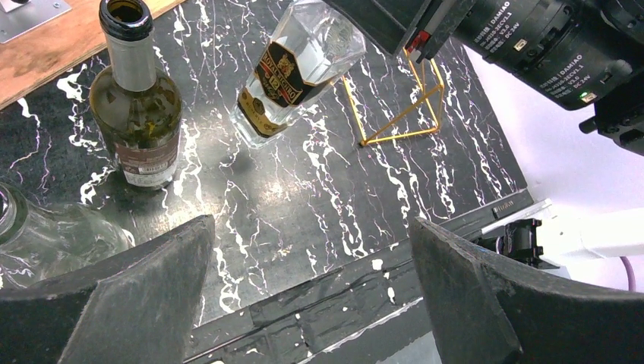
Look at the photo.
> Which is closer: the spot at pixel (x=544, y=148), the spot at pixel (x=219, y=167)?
The spot at pixel (x=219, y=167)
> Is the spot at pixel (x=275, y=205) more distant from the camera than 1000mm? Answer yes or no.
No
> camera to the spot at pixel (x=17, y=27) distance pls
416mm
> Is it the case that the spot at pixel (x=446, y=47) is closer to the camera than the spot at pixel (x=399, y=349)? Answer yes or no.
No
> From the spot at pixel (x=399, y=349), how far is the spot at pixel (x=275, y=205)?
303mm
